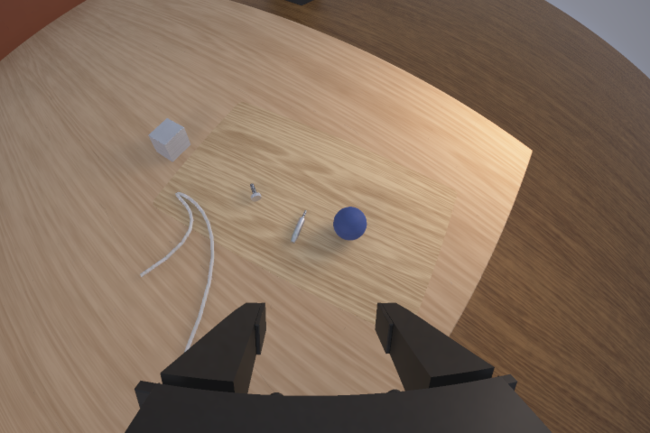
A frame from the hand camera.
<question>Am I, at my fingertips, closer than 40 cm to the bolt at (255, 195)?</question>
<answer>Yes</answer>
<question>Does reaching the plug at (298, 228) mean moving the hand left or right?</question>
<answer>Left</answer>
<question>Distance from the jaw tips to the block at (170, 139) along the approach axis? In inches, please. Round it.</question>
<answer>About 12 in</answer>
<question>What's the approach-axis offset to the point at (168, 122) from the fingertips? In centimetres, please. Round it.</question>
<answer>About 33 cm</answer>
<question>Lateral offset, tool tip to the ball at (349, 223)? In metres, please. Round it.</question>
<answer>0.05 m right</answer>
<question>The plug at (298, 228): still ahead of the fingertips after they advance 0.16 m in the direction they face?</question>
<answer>Yes</answer>
